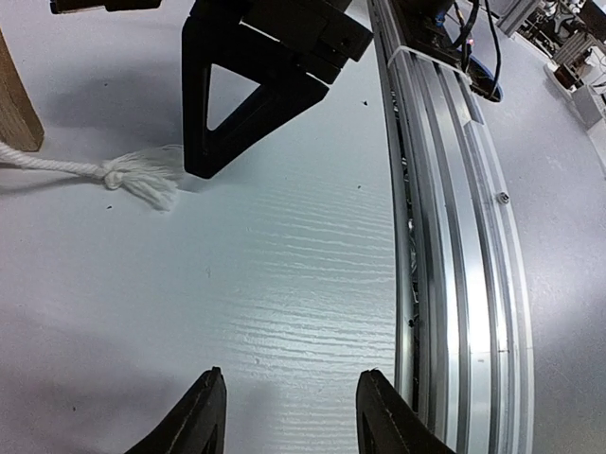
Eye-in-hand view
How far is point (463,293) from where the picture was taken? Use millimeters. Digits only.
188
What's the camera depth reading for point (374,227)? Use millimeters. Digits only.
201
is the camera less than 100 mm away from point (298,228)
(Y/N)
N
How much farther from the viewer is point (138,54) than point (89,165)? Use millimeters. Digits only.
46
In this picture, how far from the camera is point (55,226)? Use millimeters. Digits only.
146
